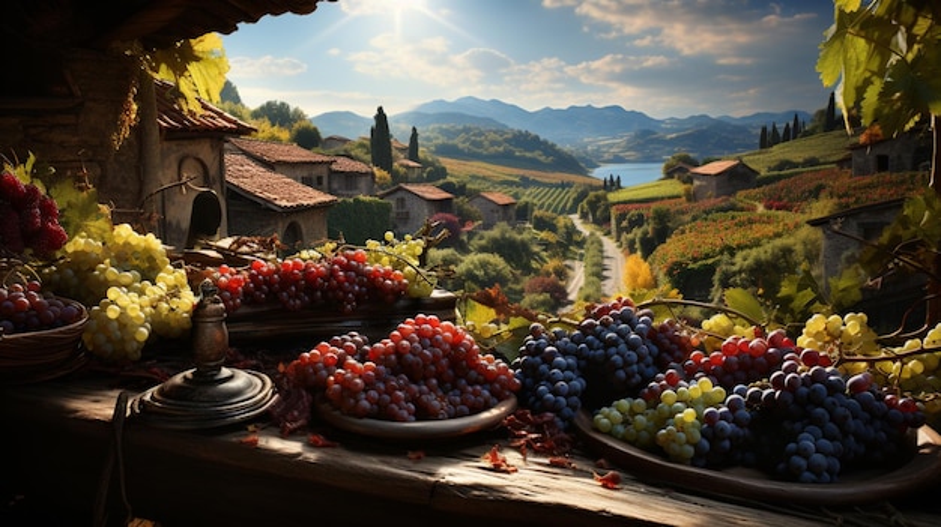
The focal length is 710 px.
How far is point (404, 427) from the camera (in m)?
1.193
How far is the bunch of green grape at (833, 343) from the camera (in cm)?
134.0
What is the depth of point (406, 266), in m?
1.969
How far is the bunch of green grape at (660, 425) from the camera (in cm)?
116.5
